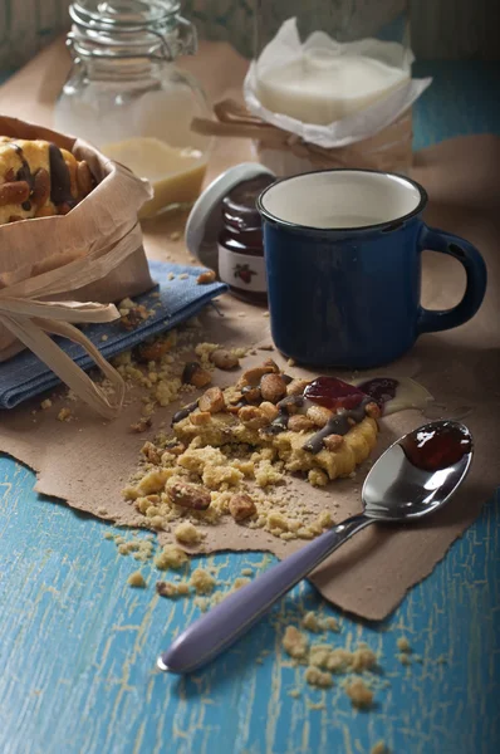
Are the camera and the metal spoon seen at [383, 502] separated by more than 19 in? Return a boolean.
true
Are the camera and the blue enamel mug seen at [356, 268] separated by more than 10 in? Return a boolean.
true
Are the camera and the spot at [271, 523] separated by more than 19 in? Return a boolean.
true
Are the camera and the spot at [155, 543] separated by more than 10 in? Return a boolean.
true
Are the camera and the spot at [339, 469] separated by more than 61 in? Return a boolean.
false
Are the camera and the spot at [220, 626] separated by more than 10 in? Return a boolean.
true
